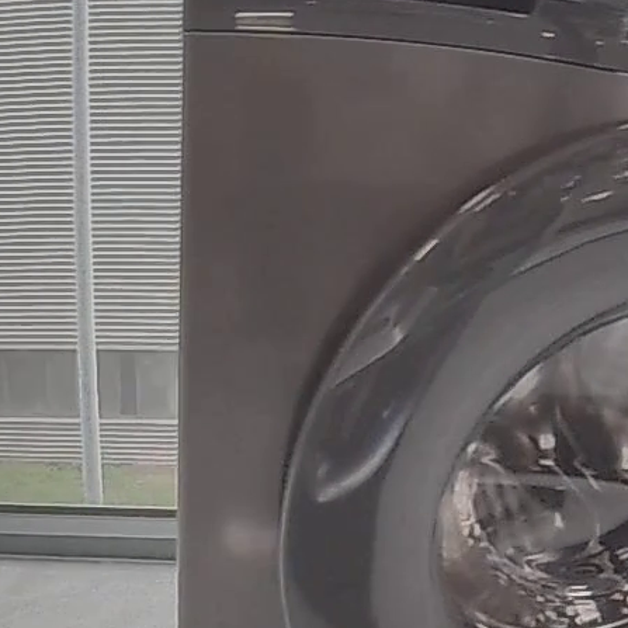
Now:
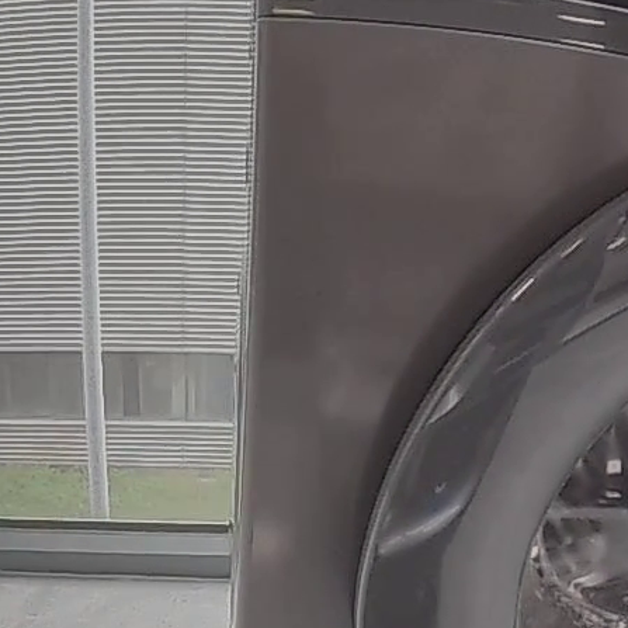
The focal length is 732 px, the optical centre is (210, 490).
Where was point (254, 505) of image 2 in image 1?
[193, 485]
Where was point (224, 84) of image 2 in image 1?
hidden
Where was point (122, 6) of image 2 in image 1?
[117, 3]
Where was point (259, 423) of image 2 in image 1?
[191, 395]
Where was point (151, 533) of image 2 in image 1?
[132, 517]
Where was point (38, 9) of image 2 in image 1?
[23, 12]
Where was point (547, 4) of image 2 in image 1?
[442, 12]
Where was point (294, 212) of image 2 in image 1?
[216, 207]
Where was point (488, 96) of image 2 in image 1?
[387, 100]
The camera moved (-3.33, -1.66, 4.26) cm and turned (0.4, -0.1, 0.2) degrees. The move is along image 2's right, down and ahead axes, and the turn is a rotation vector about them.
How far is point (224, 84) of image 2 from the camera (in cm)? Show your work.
Same point in image 1: hidden, so can't triangulate
Depth ≈ 93.5 cm
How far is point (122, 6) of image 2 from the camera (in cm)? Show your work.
Same point in image 1: (117, 3)
Lens distortion: too large to triangulate
Depth ≈ 88.9 cm
